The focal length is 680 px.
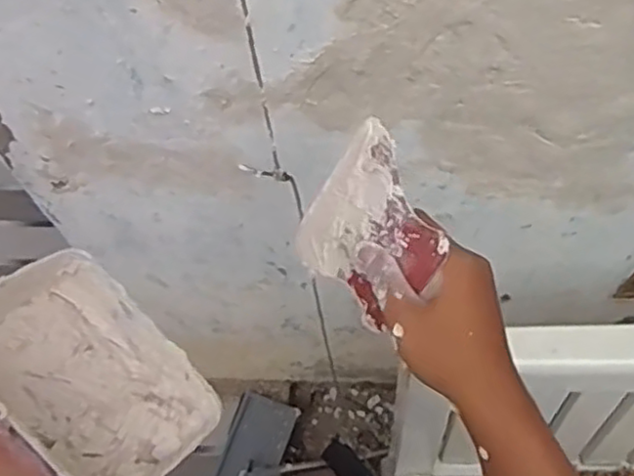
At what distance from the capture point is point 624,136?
0.654 m

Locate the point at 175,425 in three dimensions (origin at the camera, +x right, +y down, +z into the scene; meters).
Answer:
(-0.100, 0.132, 0.493)

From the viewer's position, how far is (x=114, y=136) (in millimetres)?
690

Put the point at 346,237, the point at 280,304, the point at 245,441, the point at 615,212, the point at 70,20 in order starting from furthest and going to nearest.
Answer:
the point at 245,441, the point at 280,304, the point at 615,212, the point at 70,20, the point at 346,237

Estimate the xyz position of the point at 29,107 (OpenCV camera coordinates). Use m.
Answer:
(-0.271, -0.124, 0.651)

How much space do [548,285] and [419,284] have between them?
0.636 metres

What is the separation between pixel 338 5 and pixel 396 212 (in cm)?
18.1

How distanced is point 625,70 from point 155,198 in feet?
1.695

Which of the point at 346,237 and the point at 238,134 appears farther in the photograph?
the point at 238,134

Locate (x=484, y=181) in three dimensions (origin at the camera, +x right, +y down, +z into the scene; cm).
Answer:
(18.2, -6.2, 73.7)

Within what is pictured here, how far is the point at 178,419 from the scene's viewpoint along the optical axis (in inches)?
19.49

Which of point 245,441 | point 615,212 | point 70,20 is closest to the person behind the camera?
point 70,20

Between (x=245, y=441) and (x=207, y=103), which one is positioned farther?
(x=245, y=441)

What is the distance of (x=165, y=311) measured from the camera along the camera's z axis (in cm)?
115.6

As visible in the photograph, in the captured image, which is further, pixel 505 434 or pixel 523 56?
pixel 523 56

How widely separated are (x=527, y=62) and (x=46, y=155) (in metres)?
0.493

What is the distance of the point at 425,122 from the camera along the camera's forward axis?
64.7 cm

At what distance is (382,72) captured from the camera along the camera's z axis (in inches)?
23.05

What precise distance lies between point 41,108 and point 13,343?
0.843ft

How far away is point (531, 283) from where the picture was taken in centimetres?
99.6

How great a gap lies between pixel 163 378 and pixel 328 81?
28.3 centimetres

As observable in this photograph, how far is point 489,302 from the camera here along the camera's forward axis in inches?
17.07

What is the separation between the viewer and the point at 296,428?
4.976 feet
